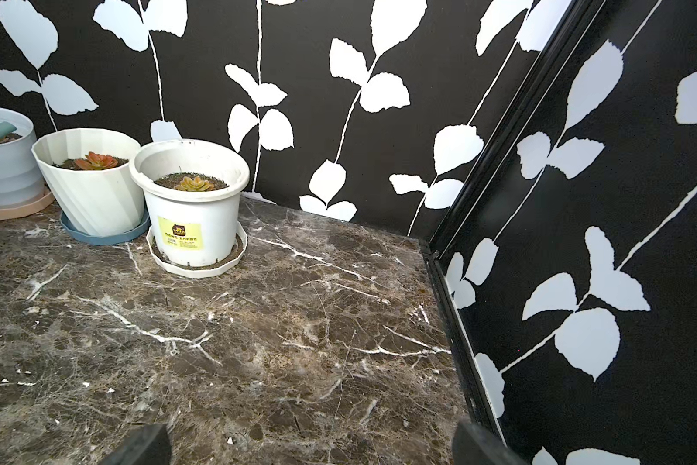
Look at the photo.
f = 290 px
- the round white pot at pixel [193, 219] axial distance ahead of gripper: 0.345 m
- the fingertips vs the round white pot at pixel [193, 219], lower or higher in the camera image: Lower
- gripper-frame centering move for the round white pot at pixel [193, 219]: Left 0.168 m and down 0.043 m
